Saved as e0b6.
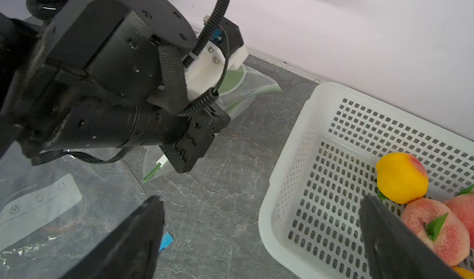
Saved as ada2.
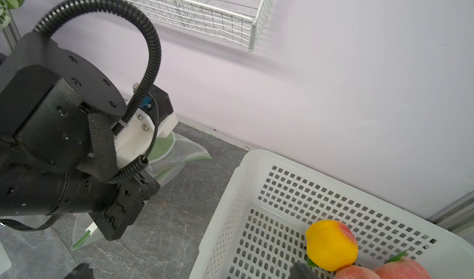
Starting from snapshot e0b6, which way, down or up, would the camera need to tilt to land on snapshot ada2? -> up
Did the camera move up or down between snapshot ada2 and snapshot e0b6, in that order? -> down
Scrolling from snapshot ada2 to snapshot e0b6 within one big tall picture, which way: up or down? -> down
